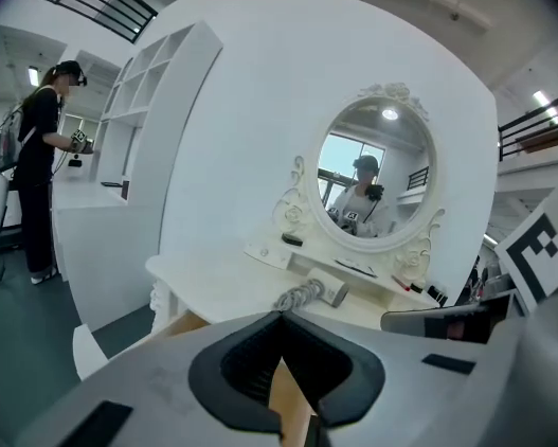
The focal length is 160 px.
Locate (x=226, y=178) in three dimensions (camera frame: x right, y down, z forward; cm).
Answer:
(-24.9, -21.5, 72.8)

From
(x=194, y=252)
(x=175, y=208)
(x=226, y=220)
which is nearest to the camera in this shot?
(x=194, y=252)

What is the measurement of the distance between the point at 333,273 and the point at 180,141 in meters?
1.079

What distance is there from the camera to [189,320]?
0.290 metres

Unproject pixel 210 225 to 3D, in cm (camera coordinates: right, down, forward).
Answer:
(-34.7, 0.6, 77.0)

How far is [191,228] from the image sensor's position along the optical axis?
2.677 ft

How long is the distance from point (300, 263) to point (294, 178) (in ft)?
1.096

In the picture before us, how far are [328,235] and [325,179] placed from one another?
0.218 m

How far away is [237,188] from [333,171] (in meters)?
0.414

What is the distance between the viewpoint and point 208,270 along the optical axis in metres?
0.387

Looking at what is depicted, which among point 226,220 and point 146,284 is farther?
point 146,284

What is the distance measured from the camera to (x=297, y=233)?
24.60 inches

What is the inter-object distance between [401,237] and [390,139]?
0.384m

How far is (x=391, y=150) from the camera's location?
526 mm

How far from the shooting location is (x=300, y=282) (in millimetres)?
483

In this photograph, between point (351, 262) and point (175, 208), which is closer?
point (351, 262)

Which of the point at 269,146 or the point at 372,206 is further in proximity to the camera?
the point at 269,146

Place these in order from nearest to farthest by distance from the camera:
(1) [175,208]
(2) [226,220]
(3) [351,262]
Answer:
(3) [351,262] → (2) [226,220] → (1) [175,208]

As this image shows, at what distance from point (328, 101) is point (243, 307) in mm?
781

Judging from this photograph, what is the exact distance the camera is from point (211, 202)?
762 millimetres

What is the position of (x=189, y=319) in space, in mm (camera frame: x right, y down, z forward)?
(-199, 209, 290)

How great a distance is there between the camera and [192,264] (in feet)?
1.275

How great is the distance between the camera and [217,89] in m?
0.732
